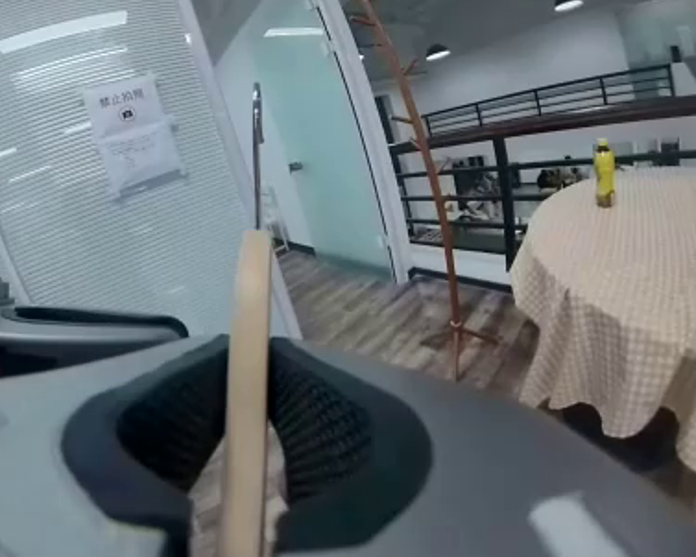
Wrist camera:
1. I'm trying to figure out if point (471, 58) or point (204, 71) is closer to the camera. Which?
A: point (471, 58)
B: point (204, 71)
B: point (204, 71)
2. how far between point (204, 71) and point (115, 89)
A: 1.28 meters
B: 0.45 meters
C: 0.76 meters
D: 0.26 meters
B: 0.45 meters
3. If you measured from the camera, would point (253, 39) or point (45, 67) be closer?
A: point (45, 67)
B: point (253, 39)
A: point (45, 67)
4. How far does point (388, 8) lie from the point of view of this shot?
A: 25.02 meters
B: 7.70 meters
C: 4.27 meters
D: 13.88 meters
C: 4.27 meters
5. I'd like the distance from the camera to point (434, 312).
A: 1.95 meters
B: 3.89 meters
A: 1.95 meters
